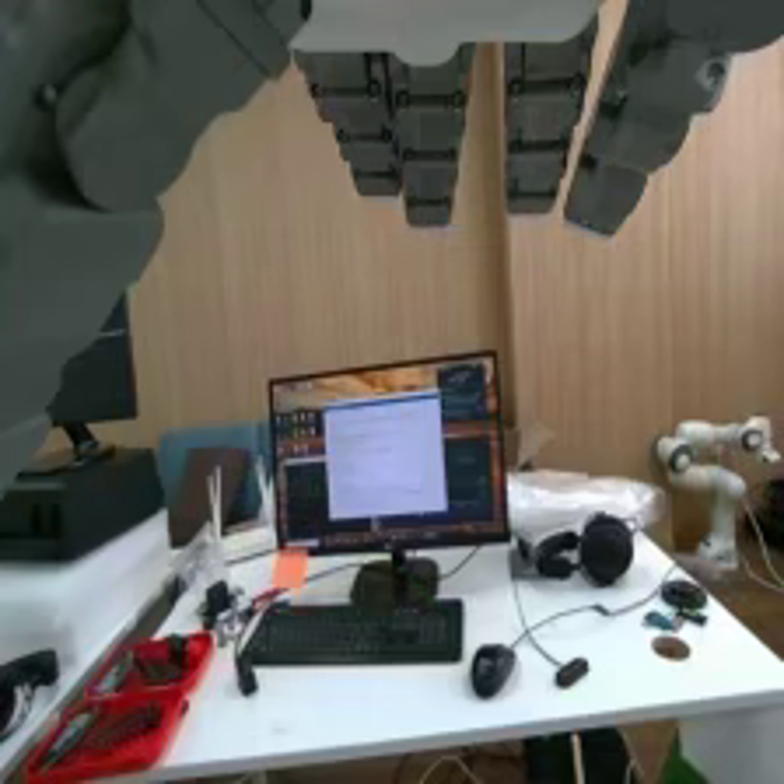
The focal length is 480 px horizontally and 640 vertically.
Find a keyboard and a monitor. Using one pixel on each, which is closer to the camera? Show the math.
Keyboard: at (285, 635), depth ≈ 97.5 cm
Monitor: at (386, 460), depth ≈ 108.1 cm
Compare the depths: 97.5 < 108.1
Closer to the camera: keyboard
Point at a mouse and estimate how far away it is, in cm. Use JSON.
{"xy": [495, 666], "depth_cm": 78.8}
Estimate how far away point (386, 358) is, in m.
2.632
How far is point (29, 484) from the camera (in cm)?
104.3
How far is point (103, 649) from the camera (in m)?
1.041
